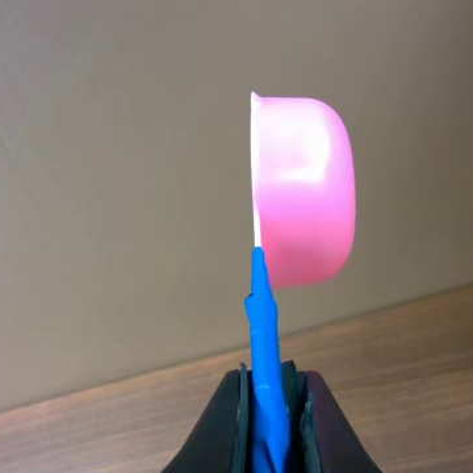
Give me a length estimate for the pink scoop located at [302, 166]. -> ~0.060 m
